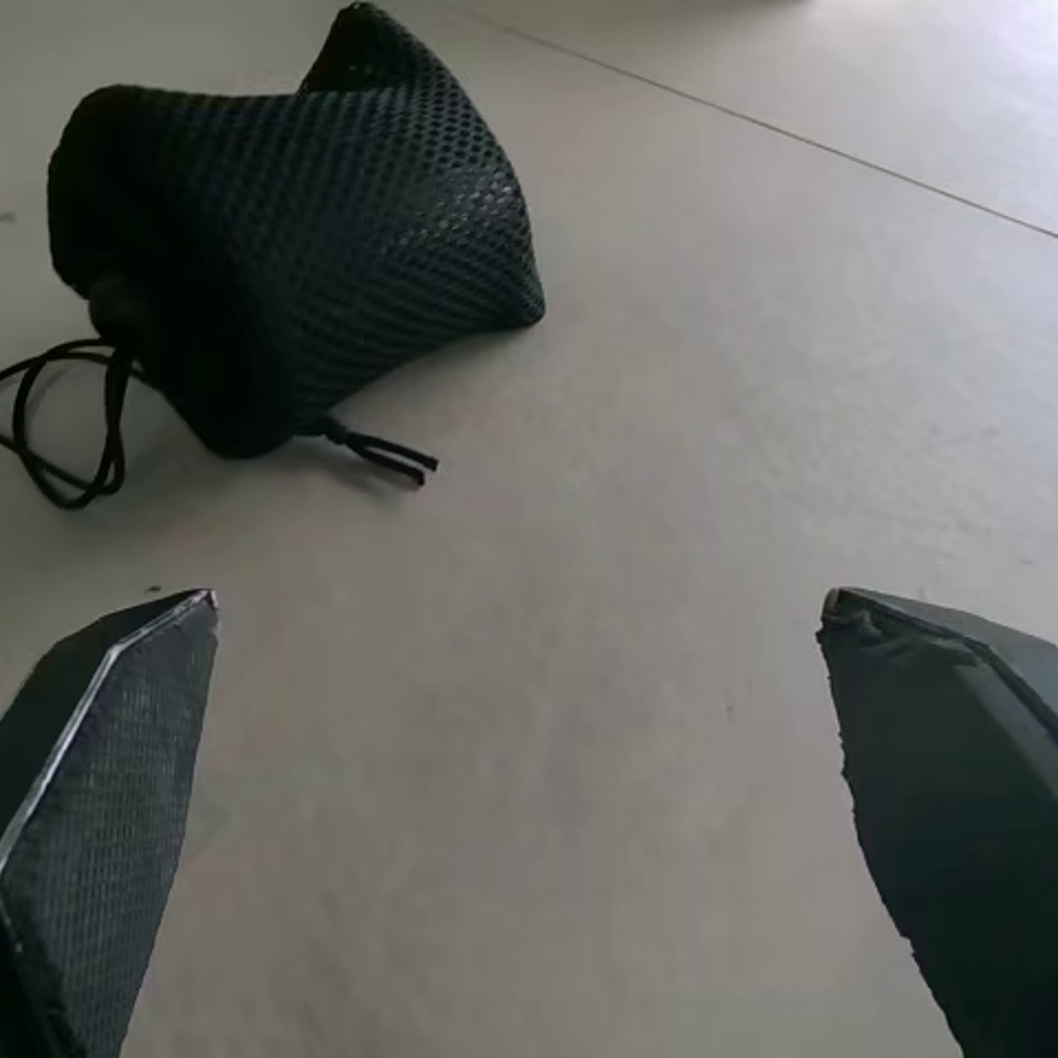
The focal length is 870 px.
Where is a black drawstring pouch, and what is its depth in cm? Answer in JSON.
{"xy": [265, 252], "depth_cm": 17.2}
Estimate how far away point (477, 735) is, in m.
0.16
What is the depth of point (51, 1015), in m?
0.06
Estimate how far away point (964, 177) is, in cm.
29.2
